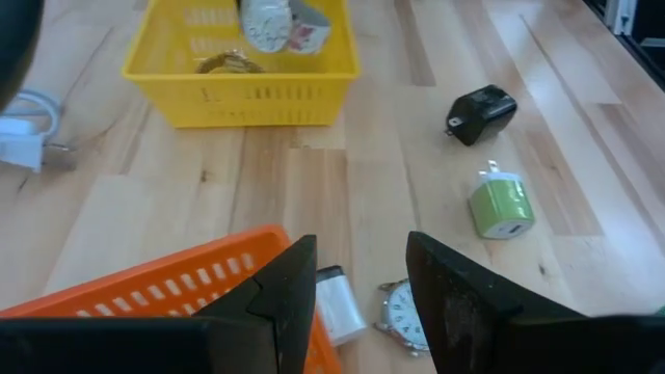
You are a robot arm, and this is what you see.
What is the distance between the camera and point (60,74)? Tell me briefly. That's 29 cm.
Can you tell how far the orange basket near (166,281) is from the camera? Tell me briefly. That's 15 cm.
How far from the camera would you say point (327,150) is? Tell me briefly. The camera is 26 cm from point (327,150).
